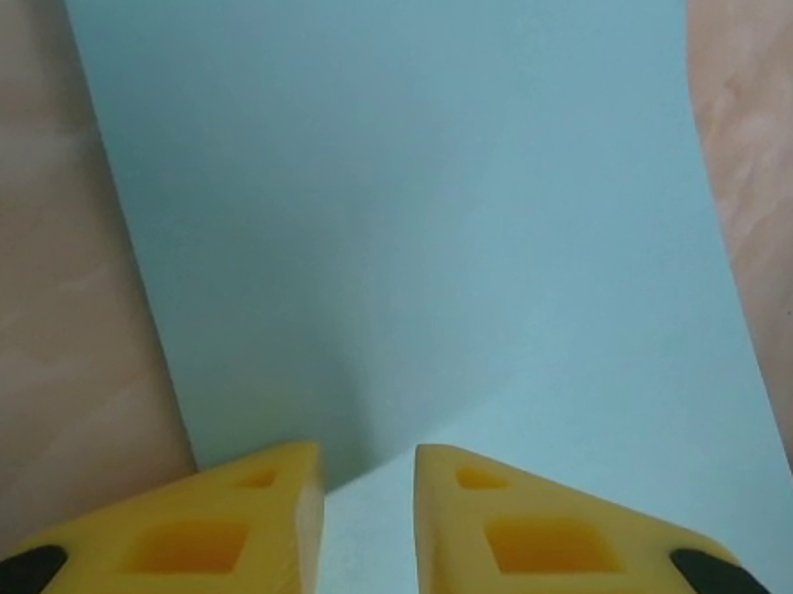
**Question:** remaining gripper advance to the teal-blue paper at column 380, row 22 (meters)? Answer in JSON.
**Answer:** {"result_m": 0.018}

**Question:** Give me the in-plane correction for aiming the gripper at the teal-blue paper. (in meters) Answer in JSON. Positive means right and down.
**Answer:** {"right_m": 0.001, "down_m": -0.056}

